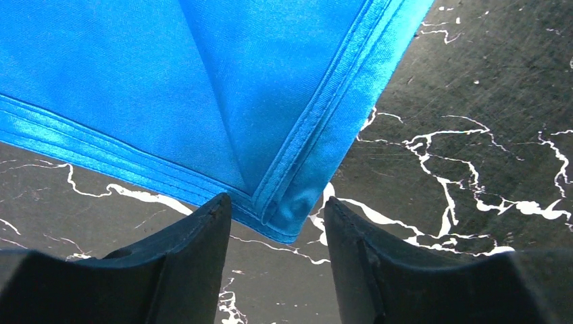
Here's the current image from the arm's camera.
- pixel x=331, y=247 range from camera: 5 in.
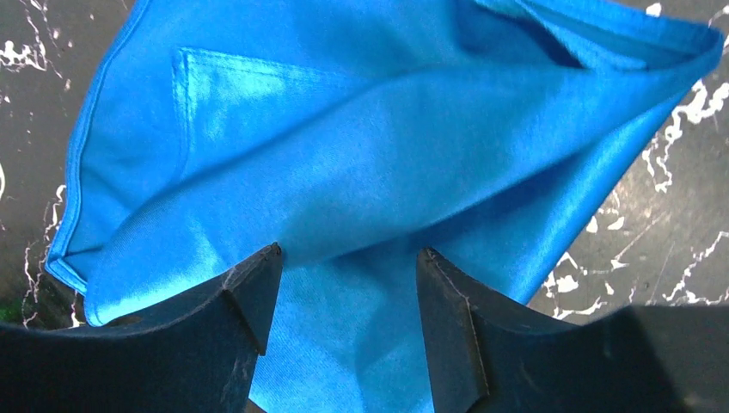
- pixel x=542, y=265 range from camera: 6 in.
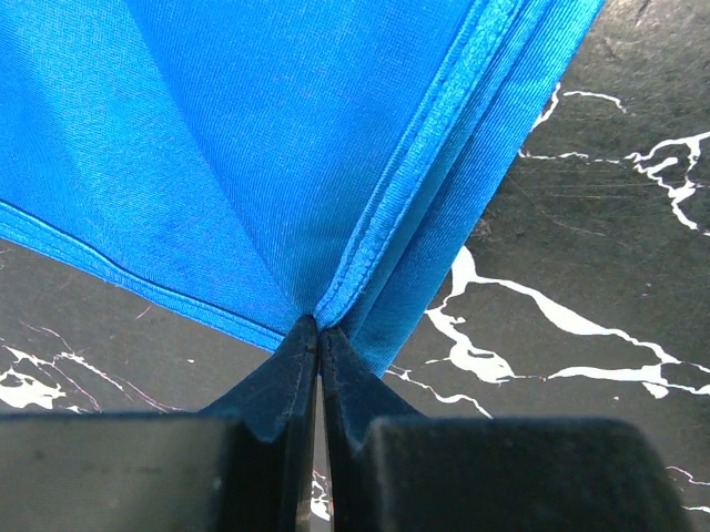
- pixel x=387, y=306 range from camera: 5 in.
